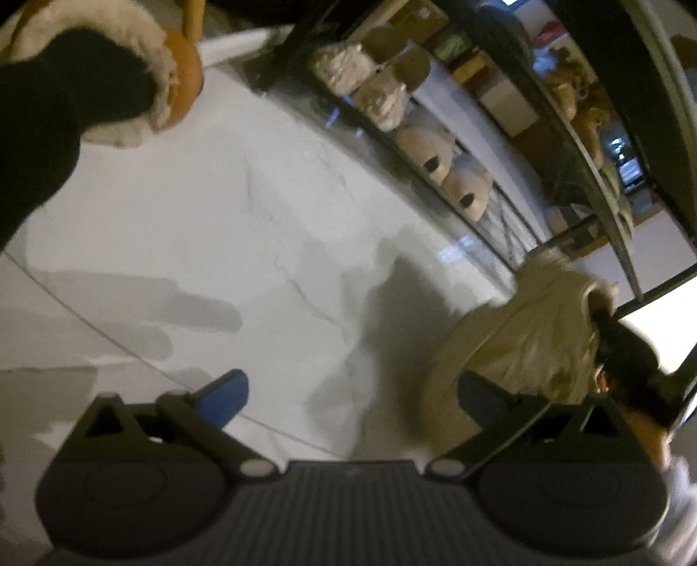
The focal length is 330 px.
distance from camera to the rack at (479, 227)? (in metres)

approximately 0.471m

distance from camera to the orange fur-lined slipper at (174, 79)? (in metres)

approximately 0.189m

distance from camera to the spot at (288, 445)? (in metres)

approximately 0.206m

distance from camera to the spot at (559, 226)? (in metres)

approximately 1.440m

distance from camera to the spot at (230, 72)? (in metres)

approximately 0.341m

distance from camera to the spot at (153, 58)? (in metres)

approximately 0.166m

